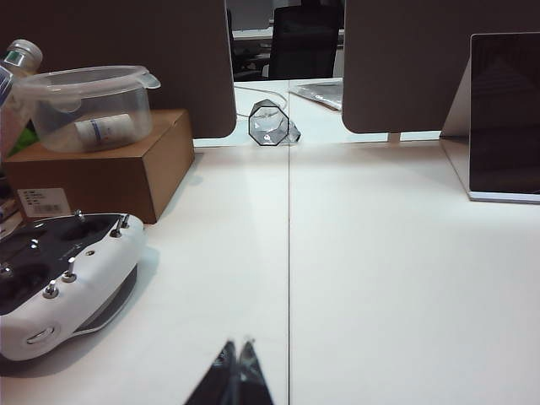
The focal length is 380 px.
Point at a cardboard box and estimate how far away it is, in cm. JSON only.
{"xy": [110, 164], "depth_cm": 44.7}
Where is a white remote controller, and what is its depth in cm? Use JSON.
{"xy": [59, 270], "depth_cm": 30.8}
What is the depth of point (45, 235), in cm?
36.8
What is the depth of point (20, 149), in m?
0.491
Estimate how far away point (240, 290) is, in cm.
36.4
